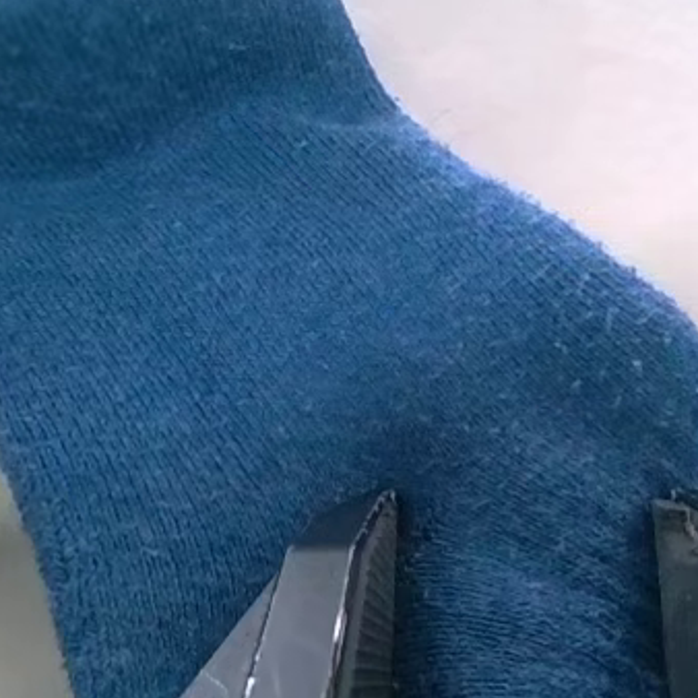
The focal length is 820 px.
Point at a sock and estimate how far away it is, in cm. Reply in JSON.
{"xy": [118, 174], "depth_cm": 11.4}
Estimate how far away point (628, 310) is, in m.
0.10
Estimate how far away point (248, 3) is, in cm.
11.8
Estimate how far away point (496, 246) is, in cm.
10.6
